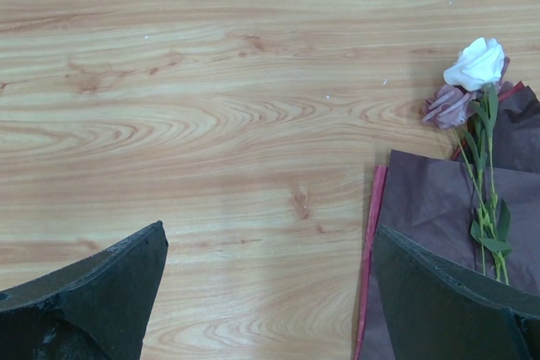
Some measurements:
Input: What is the projected distance from the fingertips to the cream rose along the approach direction in cm? No need to be exact.
Output: 20
